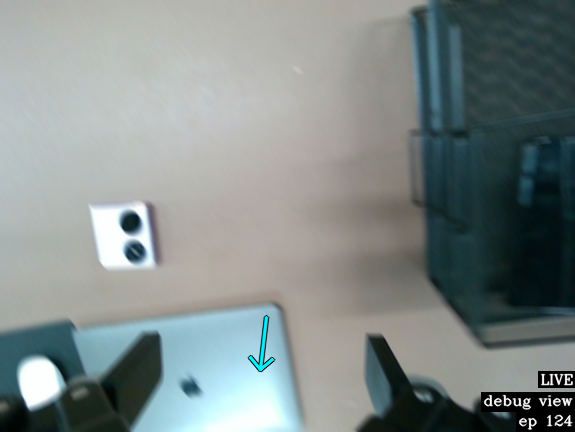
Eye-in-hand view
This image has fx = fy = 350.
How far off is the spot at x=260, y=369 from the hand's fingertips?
37.2 cm

